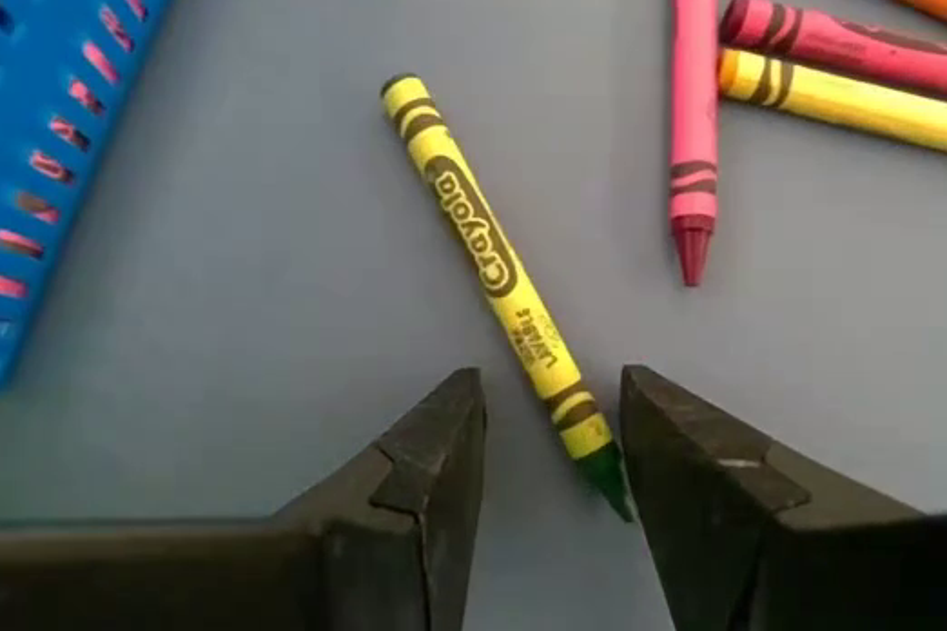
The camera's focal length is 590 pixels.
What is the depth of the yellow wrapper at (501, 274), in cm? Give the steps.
Physical size ≈ 8.0 cm
Opposite edges: (397, 79), (595, 450)
Size in pixels = √((595 - 397)² + (450 - 79)²) = 421 px
Depth = focal length · physical size / size in pixels = 590 · 8.0 / 421 = 11.2 cm
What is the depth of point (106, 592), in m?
0.035
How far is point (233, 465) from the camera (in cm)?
10.6
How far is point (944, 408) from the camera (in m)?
0.112
